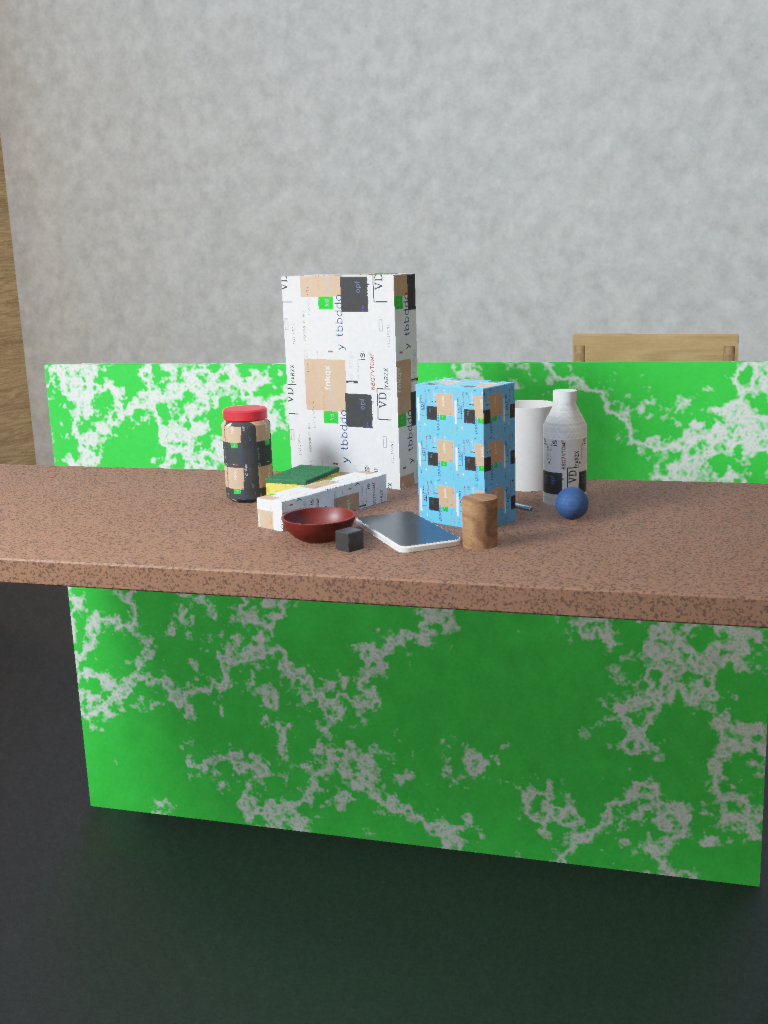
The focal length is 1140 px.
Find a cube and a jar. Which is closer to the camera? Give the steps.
Cube: at (349, 539), depth ≈ 126.3 cm
Jar: at (246, 452), depth ≈ 150.3 cm
Depths: 126.3 < 150.3
Closer to the camera: cube
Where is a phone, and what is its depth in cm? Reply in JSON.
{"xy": [407, 532], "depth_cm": 131.1}
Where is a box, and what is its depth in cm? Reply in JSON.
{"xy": [353, 373], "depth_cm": 157.0}
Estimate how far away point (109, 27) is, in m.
4.849
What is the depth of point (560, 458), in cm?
142.9
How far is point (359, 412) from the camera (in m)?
1.579
